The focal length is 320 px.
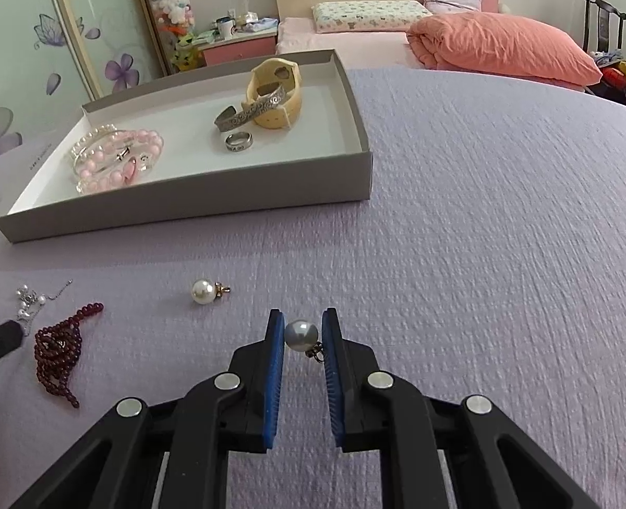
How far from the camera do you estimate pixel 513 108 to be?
25.9 cm

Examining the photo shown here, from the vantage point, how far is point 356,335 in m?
0.141

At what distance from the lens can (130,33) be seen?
1375 millimetres

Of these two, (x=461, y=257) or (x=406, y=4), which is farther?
(x=406, y=4)

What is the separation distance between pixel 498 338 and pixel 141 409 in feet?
0.476

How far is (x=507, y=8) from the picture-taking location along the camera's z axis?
1.430m

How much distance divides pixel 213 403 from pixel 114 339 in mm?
117

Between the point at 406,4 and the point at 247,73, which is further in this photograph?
the point at 406,4

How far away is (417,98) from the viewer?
0.895 feet

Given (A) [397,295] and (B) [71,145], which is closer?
(A) [397,295]

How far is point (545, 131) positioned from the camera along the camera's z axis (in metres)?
0.233

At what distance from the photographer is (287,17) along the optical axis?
1.612 m

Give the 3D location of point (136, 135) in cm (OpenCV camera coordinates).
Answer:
(-16.6, -11.0, 25.6)

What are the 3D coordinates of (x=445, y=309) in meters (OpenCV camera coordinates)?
(0.063, 0.027, 0.143)

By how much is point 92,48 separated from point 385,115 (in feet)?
5.575

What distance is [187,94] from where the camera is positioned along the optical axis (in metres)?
0.312

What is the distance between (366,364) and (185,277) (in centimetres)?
12.2

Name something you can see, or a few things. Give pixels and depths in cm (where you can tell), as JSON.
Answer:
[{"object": "plain ring", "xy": [238, 141]}, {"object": "yellow cuff", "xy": [286, 113], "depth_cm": 23.4}, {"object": "engraved silver cuff", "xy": [252, 111], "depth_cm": 22.7}, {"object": "bed", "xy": [409, 25]}, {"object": "purple tabletop", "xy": [513, 265], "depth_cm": 15.3}, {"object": "pearl earring", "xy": [302, 334], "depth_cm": 11.8}]
